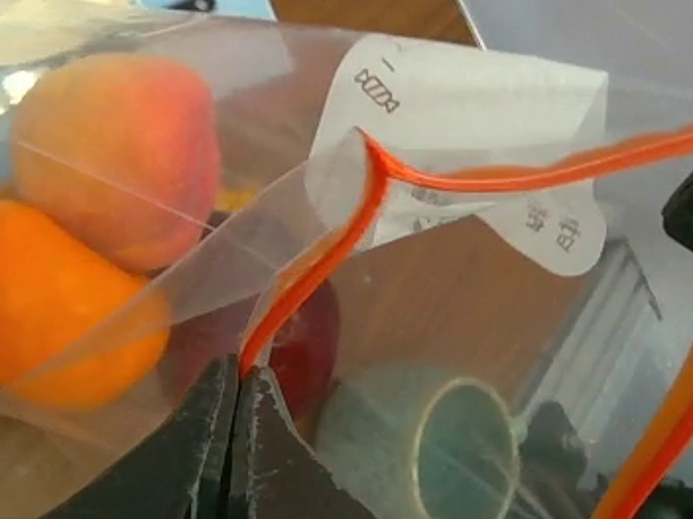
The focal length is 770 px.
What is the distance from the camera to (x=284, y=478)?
0.087 m

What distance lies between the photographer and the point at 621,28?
0.625 metres

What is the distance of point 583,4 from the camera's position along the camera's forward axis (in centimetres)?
62.9

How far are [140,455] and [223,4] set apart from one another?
15.42 inches

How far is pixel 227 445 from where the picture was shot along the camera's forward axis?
0.325 feet

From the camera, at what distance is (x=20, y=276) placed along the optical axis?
23.8 cm

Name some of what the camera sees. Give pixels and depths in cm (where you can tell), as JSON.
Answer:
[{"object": "orange", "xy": [36, 315], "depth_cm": 23.6}, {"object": "peach", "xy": [119, 158]}]

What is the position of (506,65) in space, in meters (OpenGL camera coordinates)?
(0.033, 0.041, -0.164)

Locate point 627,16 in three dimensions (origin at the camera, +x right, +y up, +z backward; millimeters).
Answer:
(219, 191, -616)

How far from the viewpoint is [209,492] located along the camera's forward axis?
0.083m

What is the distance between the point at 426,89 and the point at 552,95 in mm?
26

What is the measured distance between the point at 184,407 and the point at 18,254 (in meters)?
0.156

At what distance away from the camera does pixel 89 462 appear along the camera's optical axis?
0.361 metres

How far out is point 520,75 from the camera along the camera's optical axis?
16.3 cm
